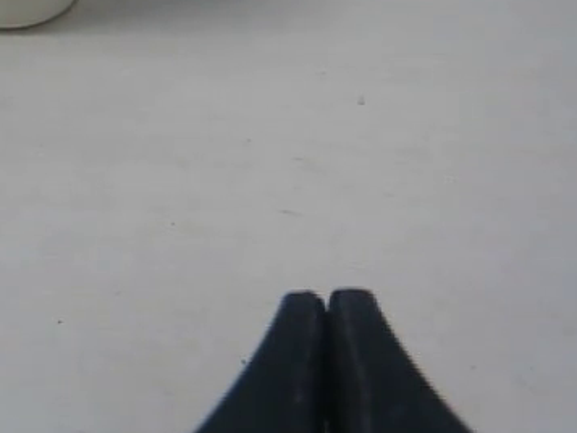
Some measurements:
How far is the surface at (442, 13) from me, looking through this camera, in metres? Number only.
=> 0.568
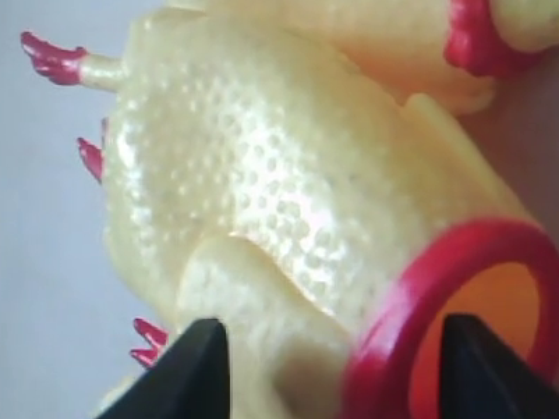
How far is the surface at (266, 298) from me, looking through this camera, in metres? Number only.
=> 0.117
